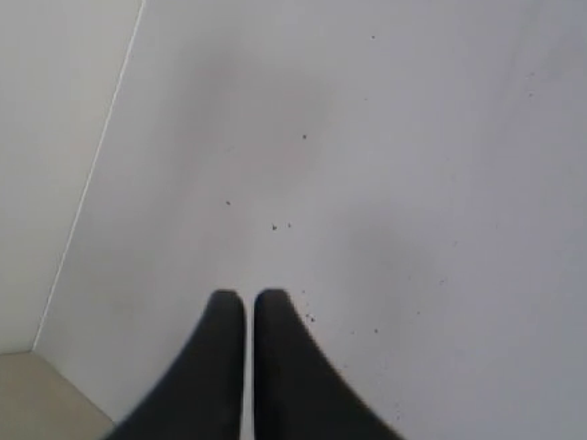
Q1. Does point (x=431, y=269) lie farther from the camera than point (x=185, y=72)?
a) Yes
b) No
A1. b

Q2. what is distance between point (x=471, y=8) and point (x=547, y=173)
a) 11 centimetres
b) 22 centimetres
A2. b

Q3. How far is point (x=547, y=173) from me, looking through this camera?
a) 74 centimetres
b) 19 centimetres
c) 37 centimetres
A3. a

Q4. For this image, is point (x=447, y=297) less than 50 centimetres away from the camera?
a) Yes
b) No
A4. b

